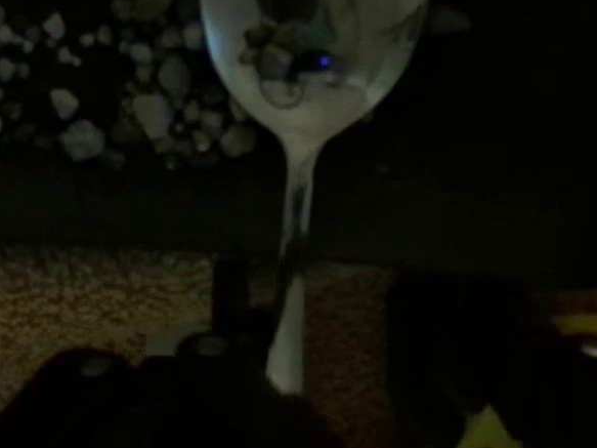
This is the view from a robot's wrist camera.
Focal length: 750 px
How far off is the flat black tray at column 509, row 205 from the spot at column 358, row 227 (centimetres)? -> ~3.0 cm.
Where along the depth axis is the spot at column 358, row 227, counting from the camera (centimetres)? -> ~16.2 cm.
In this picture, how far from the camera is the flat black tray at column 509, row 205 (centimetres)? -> ~15.2 cm.
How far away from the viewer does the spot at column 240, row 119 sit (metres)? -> ~0.160 m.
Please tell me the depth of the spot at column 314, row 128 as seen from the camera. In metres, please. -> ~0.154 m.
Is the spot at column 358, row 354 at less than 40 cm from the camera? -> Yes.
